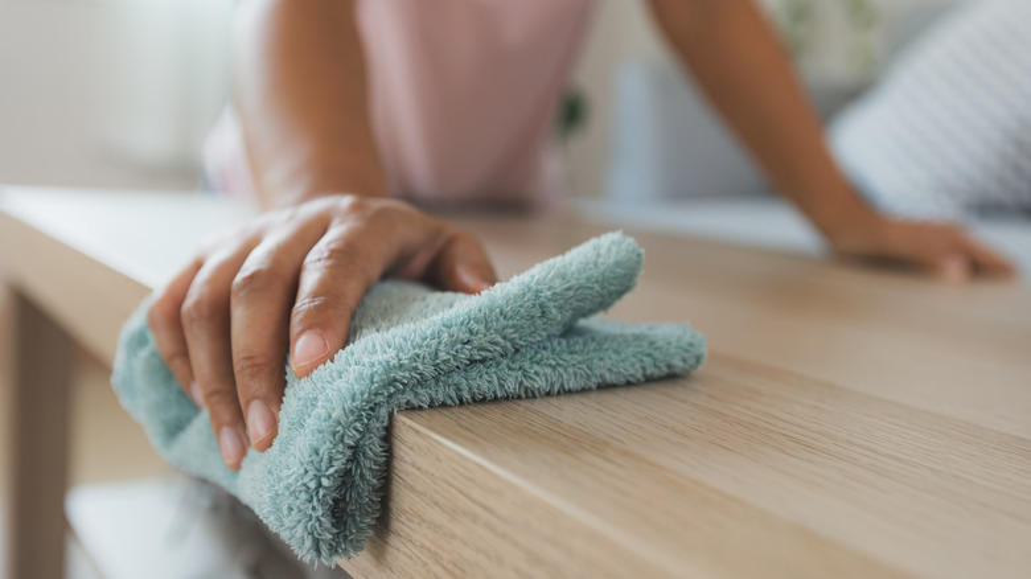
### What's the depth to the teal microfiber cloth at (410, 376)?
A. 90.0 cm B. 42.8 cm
B

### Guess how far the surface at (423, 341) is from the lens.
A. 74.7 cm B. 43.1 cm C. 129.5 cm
B

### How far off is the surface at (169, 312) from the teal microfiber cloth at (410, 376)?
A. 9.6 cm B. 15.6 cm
B

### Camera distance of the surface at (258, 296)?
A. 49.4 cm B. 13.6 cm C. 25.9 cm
A

